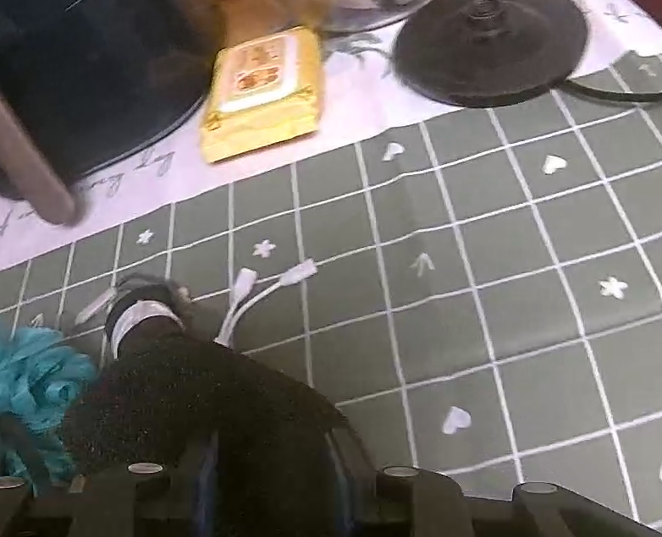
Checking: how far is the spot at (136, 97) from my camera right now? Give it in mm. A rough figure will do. It's roughly 480 mm from the lens.
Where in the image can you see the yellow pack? (267, 95)
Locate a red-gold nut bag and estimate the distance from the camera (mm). I don't see any red-gold nut bag in this image.
